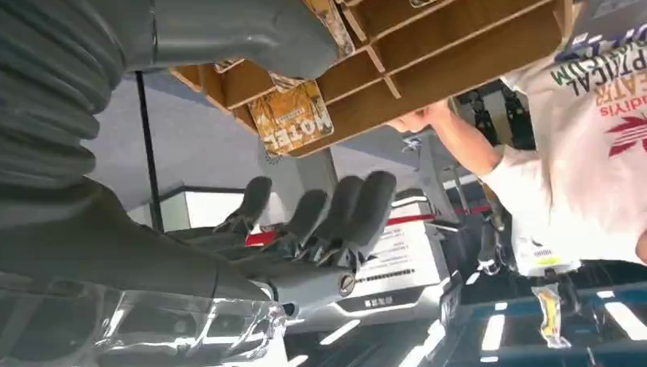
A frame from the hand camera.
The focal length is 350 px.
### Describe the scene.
The view looks upside down, with dark grey robotic hands reaching near a brown tray split into compartments. A person in a printed white T-shirt has a hand on the tray. Behind them is an indoor space with bright lights and white equipment.

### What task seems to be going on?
A robot hand and a person seem to be handling items in a brown divided tray.

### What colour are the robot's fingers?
The robot's fingers are dark grey.

### If I drew a straight line from pixel (296,137) to the box at (459,57), how long would it be (m)? A rough figure will do. Reply in plain English.
Around 0.12 metres, point to point.

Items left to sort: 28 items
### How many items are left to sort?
28 items

### Ranking pixel (606,144) and the box at (459,57) by distance from the camera, which comes out farther? Reply in plain English.
The farther one is pixel (606,144).

